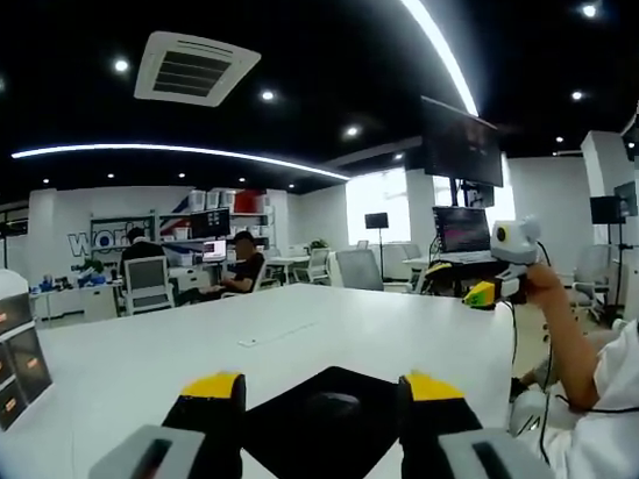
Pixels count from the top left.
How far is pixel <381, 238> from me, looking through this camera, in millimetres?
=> around 5330 millimetres
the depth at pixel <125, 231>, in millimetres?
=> around 3679 millimetres
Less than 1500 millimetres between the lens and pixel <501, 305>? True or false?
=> true
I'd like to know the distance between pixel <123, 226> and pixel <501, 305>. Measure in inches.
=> around 214.0 inches
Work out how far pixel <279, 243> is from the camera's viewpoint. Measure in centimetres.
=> around 619.7 centimetres
